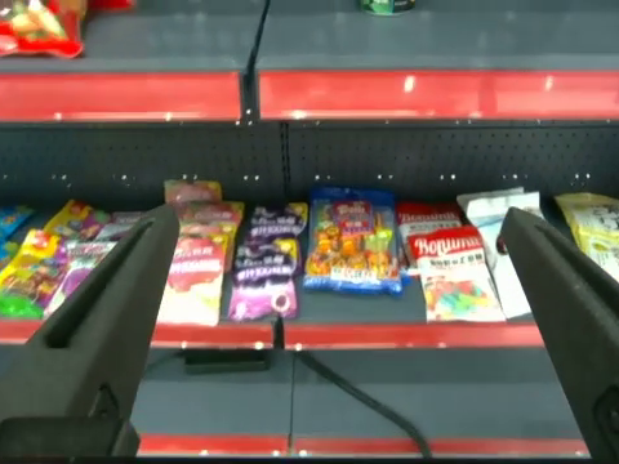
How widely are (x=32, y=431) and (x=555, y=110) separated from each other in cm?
42.3

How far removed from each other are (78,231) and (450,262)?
679 millimetres

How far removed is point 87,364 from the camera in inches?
2.93

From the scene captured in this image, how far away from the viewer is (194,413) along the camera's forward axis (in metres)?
0.946

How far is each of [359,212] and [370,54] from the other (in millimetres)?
411

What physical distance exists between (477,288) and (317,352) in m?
0.486

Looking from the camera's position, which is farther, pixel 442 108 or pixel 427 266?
pixel 427 266

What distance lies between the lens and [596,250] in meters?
0.730

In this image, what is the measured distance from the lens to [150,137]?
766mm

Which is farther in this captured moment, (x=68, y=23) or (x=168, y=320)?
(x=168, y=320)

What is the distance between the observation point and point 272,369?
1.015 metres

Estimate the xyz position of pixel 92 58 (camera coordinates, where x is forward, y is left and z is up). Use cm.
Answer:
(38.9, 20.0, 15.9)

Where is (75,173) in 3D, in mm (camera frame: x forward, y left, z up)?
(820, 455, 114)

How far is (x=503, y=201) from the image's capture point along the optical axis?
0.755 m

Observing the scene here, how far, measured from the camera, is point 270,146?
0.772 m

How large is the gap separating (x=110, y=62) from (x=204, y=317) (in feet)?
1.320

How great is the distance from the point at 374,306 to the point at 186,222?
37.5 cm

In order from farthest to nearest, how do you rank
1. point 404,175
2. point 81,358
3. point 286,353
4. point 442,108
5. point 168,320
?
1. point 286,353
2. point 404,175
3. point 168,320
4. point 442,108
5. point 81,358

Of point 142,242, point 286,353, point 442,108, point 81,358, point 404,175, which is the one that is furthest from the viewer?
point 286,353

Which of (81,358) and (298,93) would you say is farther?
(298,93)

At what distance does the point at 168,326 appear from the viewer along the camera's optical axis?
2.154 feet

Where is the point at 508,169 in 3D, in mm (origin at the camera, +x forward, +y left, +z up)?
(803, -381, 119)

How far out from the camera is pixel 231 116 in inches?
15.05
